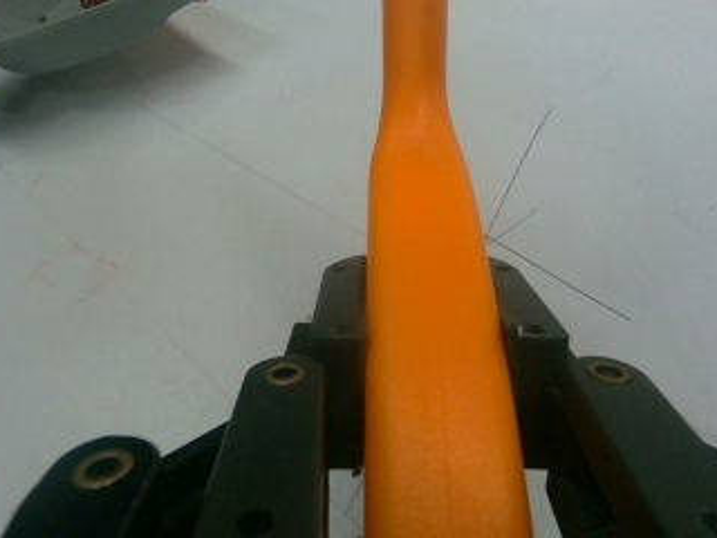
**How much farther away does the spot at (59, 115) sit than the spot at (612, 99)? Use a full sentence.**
Relative to the camera, the spot at (59, 115) is deeper than the spot at (612, 99) by 3.7 inches.

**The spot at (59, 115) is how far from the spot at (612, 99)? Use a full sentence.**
The Euclidean distance from the spot at (612, 99) to the spot at (59, 115) measures 14.1 inches.

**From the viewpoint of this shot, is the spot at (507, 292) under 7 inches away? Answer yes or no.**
Yes

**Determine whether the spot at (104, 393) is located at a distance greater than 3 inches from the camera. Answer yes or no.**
Yes

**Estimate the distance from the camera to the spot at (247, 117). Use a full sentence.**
Measured from the camera, the spot at (247, 117) is 11.9 inches away.

